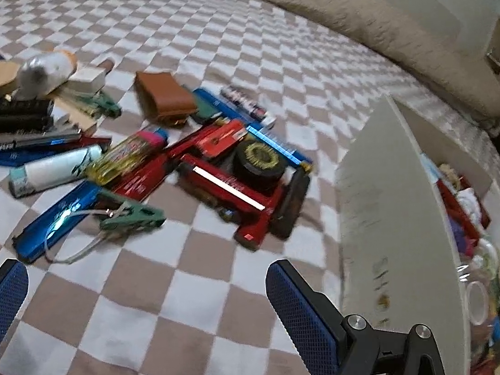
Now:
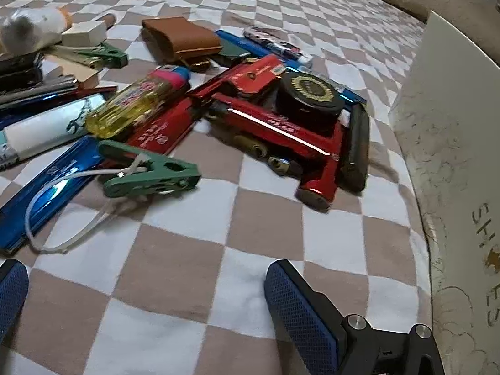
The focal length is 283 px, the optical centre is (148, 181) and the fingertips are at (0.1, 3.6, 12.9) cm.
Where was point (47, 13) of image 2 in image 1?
[58, 61]
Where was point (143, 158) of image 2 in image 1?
[126, 205]
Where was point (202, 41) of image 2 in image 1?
[181, 104]
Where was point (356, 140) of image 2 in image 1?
[289, 199]
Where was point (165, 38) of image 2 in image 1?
[151, 97]
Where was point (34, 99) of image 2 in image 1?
[47, 143]
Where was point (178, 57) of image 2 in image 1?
[160, 118]
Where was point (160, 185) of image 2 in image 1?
[136, 224]
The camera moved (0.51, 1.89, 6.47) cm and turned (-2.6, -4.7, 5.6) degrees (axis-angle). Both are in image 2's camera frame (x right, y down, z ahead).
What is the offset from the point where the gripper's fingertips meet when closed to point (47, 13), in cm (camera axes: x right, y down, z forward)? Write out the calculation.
In image 1: (58, 61)
Lens distortion: too large to triangulate
Depth ≈ 21.0 cm
Right of the camera ≈ -9.1 cm
Down from the camera ≈ -15.1 cm
From the fingertips = (right, down, depth) − fingertips = (-9.1, -15.1, 21.0) − (0.1, 3.6, 12.9) = (-9.2, -18.7, 8.1) cm
Would the fingertips close on that exact spot? no
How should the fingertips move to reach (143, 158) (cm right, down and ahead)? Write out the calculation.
In image 1: (126, 205)
Lens distortion: small
With the camera's turn undone = (126, 205) rotated by (2.6, 4.7, -5.6) degrees = (151, 193)
Shift in y = 193 − 158 = 35 px
Pixels from centre = 193 − 181 = 12 px
Depth = (focal length × move down − pixels from centre × move ahead) ÷ shift = (283 × 1.89 − 12 × 6.47) ÷ 35 = (534.87 − 77.64) ÷ 35 = 457.23 ÷ 35 = 13.1 cm
Right of the camera = (x − centre x) × depth ÷ focal length = (143 − 148) × 13.1 ÷ 283 = -0.2 cm
Down from the camera = (y − centre y) × depth ÷ focal length = (158 − 181) × 13.1 ÷ 283 = -1.1 cm
From the fingertips = (right, down, depth) − fingertips = (-0.2, -1.1, 13.1) − (0.1, 3.6, 12.9) = (-0.3, -4.7, 0.2) cm
Would the fingertips close on that exact spot? no
